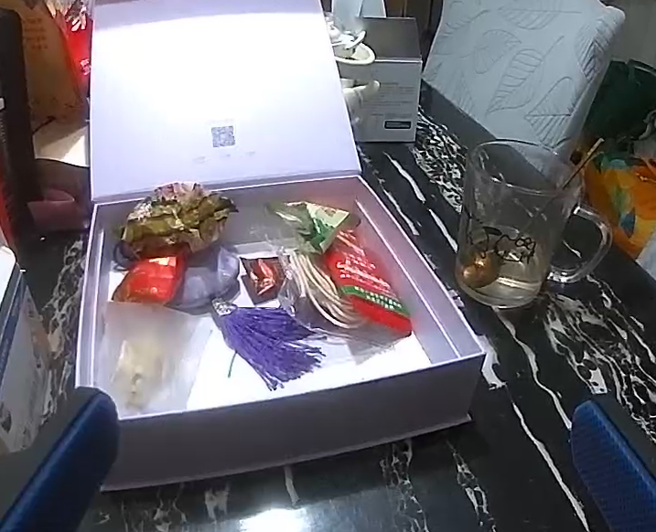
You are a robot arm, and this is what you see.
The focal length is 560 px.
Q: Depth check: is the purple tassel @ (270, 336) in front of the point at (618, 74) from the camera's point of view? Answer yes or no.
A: yes
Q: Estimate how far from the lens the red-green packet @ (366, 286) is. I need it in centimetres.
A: ~38.6 cm
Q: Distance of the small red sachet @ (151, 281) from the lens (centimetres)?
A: ~36.3 cm
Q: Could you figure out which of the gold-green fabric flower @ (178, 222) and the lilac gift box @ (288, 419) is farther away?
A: the gold-green fabric flower
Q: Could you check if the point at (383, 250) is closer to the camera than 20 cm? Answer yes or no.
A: no
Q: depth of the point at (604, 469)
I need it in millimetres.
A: ~94 mm
